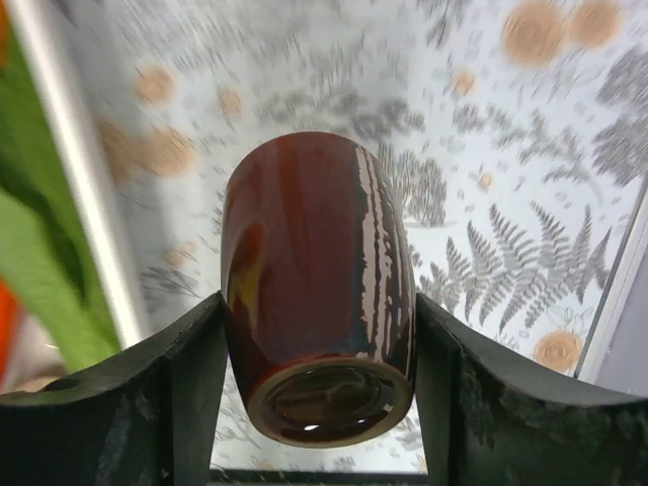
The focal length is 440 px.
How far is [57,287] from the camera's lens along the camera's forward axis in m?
0.210

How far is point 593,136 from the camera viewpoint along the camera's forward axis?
293 mm

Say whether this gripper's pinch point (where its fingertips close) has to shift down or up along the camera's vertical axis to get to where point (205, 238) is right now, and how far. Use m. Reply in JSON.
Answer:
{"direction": "up", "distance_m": 0.023}

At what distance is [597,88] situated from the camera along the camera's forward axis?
28.3 centimetres

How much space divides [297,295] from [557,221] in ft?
0.871

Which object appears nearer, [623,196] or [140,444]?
[140,444]

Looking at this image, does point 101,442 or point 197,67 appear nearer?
point 101,442

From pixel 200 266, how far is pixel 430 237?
0.156 m

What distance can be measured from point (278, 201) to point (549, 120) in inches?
9.30

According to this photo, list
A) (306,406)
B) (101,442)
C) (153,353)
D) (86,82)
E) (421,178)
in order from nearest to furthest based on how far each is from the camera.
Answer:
1. (101,442)
2. (153,353)
3. (306,406)
4. (86,82)
5. (421,178)

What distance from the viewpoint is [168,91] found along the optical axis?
0.251 meters

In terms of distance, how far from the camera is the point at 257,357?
0.107 metres

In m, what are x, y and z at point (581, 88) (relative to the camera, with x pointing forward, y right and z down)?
(0.281, 0.166, -0.099)

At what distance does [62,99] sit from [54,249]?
0.069 metres

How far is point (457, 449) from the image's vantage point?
9.3 cm

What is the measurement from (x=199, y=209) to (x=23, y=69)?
0.385 feet

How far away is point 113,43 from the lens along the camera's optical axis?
0.787 feet

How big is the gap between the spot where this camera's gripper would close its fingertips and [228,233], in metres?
0.038

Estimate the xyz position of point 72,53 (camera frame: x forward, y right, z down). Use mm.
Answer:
(239, -138, -104)

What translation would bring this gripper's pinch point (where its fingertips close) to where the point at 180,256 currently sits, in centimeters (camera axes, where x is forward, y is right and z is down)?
(13.4, -9.1, -1.1)

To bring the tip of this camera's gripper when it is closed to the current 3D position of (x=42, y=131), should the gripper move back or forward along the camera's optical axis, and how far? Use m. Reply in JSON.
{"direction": "forward", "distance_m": 0.036}

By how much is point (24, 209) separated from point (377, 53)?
0.202 m

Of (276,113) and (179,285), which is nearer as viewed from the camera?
(276,113)

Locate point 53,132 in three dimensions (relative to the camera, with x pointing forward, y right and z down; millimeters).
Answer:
(177, -111, -45)

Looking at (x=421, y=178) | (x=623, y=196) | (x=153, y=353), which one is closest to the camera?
(x=153, y=353)

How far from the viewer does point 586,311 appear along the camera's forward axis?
1.107 feet

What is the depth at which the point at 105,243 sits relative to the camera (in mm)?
194
